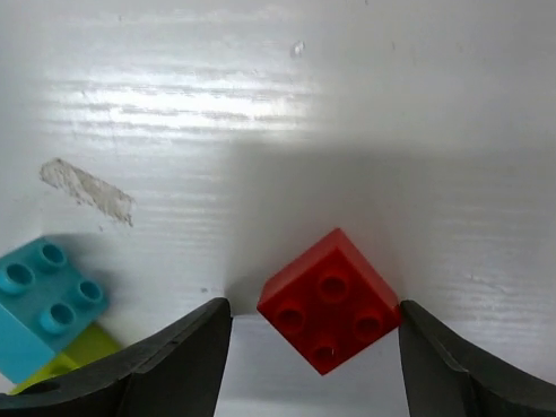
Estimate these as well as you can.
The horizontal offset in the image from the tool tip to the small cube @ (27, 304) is 0.08 m left.
